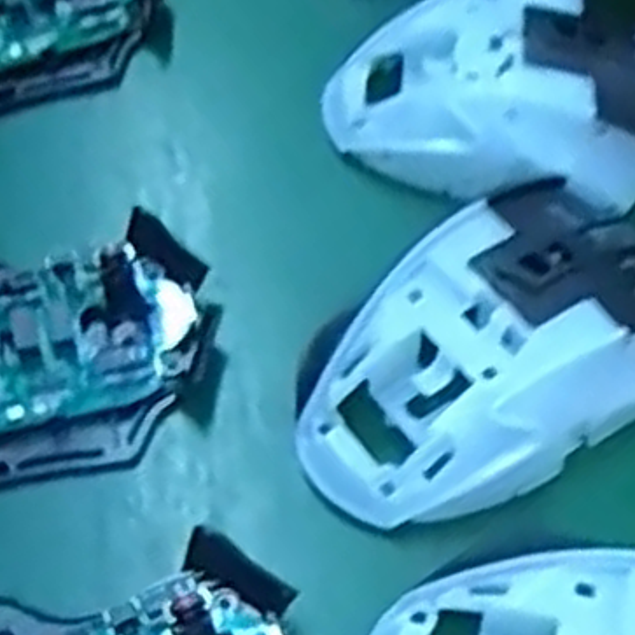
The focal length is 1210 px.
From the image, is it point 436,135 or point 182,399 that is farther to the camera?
point 436,135

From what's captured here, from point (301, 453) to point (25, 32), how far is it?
6.87 inches

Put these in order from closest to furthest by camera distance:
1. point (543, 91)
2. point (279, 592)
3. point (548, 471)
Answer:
1. point (279, 592)
2. point (548, 471)
3. point (543, 91)

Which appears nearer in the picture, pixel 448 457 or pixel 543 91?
pixel 448 457

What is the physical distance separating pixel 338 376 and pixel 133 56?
0.147 m

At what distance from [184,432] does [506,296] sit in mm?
91

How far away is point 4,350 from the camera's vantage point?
1.046ft

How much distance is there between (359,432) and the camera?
306mm

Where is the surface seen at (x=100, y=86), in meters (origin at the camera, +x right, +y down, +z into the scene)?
(-0.068, -0.073, 0.383)

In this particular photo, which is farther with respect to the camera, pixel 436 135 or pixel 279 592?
pixel 436 135

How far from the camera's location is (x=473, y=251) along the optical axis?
0.305m

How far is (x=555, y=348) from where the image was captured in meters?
0.290

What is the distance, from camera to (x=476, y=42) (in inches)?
13.88

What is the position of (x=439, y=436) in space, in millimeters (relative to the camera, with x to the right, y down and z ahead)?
(29, 28, 287)

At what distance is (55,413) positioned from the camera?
0.310 meters

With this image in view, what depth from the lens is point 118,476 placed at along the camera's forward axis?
307 mm

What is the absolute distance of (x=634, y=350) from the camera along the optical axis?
303mm

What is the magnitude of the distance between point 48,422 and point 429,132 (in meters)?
0.136

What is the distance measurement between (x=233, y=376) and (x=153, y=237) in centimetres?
4.6

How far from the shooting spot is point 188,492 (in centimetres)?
30.7

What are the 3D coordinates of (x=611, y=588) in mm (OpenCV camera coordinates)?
(63, 58, 256)

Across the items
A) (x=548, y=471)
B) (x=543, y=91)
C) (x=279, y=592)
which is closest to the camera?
(x=279, y=592)

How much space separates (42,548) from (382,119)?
0.512 feet
